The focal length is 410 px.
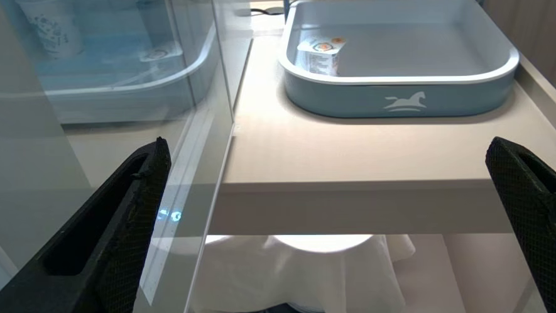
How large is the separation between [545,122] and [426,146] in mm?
169

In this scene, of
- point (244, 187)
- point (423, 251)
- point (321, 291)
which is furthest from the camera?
point (423, 251)

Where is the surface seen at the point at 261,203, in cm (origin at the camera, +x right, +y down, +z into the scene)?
(-2.0, 5.6, 49.3)

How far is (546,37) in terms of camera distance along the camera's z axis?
1034mm

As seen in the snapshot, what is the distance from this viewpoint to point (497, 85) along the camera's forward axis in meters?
0.532

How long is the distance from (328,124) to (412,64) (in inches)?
9.08

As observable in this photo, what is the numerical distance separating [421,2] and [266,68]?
13.73 inches

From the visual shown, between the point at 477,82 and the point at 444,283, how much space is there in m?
0.538

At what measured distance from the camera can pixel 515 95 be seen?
22.54 inches

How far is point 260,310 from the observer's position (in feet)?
2.712

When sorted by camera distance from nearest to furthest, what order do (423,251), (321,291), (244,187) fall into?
(244,187)
(321,291)
(423,251)

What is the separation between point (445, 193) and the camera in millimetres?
465

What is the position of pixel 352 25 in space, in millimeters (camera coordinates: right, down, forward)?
(148, -261, 821)

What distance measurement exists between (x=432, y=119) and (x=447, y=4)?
360 mm

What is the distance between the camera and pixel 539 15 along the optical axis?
39.48 inches

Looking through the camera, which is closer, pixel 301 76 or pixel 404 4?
pixel 301 76

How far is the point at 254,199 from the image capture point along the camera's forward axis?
0.489m

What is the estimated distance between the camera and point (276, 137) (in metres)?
0.539

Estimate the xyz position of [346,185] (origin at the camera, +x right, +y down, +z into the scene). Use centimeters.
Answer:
(7.9, 3.3, 46.7)

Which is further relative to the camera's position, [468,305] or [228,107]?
[468,305]

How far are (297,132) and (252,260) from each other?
0.304m

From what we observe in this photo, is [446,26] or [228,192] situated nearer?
[228,192]

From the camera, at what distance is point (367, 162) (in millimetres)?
488
